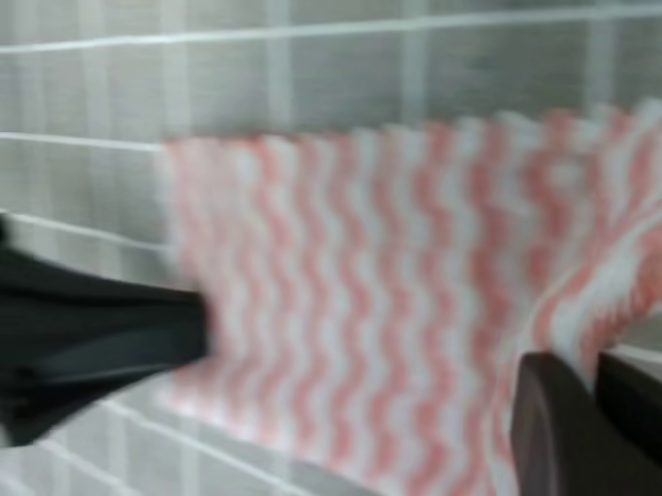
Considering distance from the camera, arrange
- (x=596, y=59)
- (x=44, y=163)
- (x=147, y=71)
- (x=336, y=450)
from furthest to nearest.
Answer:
(x=44, y=163) > (x=147, y=71) > (x=336, y=450) > (x=596, y=59)

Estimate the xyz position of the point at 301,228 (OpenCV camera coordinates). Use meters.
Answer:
(-0.006, -0.012, 0.197)

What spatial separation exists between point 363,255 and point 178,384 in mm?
87

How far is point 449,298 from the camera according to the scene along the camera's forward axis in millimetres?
169

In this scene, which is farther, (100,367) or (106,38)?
(106,38)

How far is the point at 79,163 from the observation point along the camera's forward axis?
264mm

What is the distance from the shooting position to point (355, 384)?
7.32 inches

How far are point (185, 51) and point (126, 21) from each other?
0.033 meters

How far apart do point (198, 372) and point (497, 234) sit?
11.7cm

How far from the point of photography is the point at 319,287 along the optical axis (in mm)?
196

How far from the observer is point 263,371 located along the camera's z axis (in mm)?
206

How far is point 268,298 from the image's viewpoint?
8.21 inches

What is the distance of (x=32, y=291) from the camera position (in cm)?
20.9

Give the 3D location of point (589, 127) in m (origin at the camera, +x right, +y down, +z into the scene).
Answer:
(0.062, -0.032, 0.145)

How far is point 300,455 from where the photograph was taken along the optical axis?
0.642 ft

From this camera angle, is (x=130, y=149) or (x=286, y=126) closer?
(x=286, y=126)

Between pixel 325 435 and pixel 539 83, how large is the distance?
0.377ft

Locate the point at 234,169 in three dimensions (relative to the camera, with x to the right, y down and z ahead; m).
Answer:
(-0.029, -0.032, 0.211)

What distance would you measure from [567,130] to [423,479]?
0.099 meters

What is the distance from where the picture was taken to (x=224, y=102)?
0.210 metres

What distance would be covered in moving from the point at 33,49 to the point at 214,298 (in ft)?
0.463

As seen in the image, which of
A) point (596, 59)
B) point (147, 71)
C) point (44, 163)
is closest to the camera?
point (596, 59)

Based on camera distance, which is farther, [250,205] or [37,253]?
[37,253]
